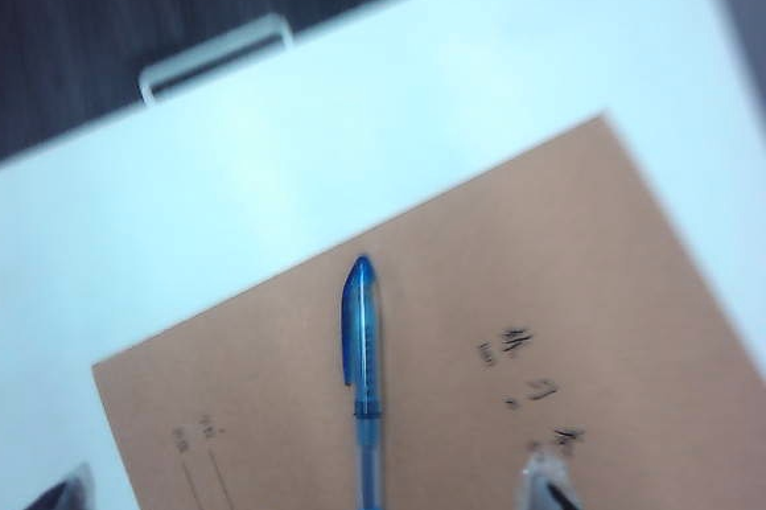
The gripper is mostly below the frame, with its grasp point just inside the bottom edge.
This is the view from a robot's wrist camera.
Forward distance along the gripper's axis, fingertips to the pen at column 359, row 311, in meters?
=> 0.144 meters or so.
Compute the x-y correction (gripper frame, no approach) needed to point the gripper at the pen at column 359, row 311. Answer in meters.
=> Move 0.010 meters to the right and 0.074 meters down.
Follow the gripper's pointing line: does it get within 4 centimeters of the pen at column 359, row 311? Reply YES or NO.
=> NO
